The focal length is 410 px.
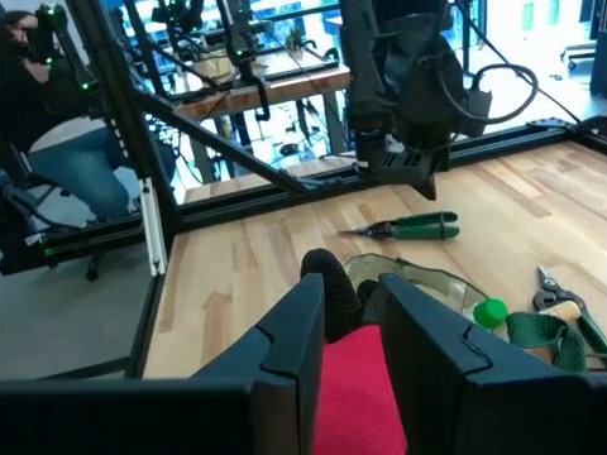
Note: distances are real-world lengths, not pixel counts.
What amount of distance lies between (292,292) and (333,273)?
0.14 metres

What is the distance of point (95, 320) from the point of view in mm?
1912

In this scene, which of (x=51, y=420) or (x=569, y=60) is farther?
(x=569, y=60)

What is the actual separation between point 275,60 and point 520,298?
1816 millimetres

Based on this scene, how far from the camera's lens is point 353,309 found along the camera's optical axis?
239 millimetres

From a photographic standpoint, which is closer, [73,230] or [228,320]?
[228,320]

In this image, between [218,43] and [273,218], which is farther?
[218,43]

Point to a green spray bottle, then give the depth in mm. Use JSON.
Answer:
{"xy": [488, 311], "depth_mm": 220}

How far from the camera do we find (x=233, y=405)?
0.04 metres

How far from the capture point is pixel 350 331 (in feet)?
0.77

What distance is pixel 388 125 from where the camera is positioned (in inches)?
25.70

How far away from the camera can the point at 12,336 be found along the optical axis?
1916 millimetres

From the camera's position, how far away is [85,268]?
233.8cm

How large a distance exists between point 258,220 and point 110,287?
5.671 ft

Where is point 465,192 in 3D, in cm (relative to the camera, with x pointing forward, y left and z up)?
(63.8, -25.6, 5.5)

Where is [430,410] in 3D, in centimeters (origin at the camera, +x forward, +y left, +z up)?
(7.0, -2.2, -3.1)

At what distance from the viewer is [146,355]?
0.46 meters

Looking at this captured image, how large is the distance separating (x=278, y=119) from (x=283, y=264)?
2.60 meters
